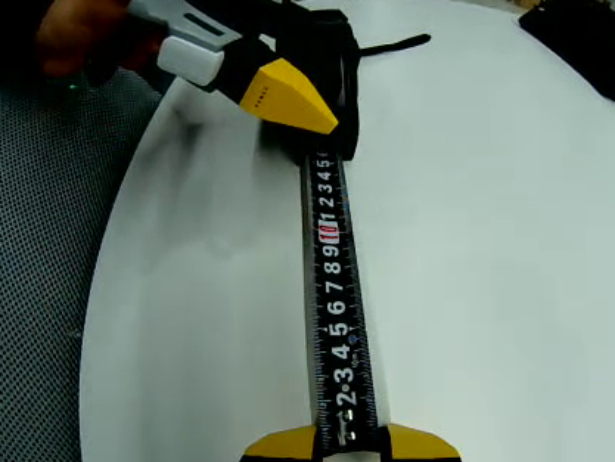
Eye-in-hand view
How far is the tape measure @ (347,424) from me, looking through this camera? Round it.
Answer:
I'd estimate 11 cm.
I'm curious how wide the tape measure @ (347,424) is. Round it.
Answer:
The tape measure @ (347,424): about 2 cm.
